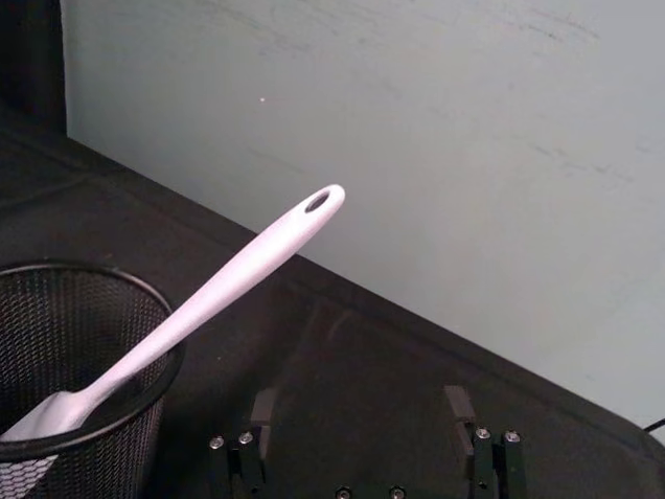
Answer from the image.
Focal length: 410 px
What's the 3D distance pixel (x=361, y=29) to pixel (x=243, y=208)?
37.4 centimetres
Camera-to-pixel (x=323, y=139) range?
66.9 centimetres
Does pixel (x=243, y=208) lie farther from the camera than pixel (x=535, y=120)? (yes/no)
yes
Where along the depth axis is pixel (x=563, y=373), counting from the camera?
70.9 centimetres
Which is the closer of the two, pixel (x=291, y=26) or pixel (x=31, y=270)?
pixel (x=31, y=270)
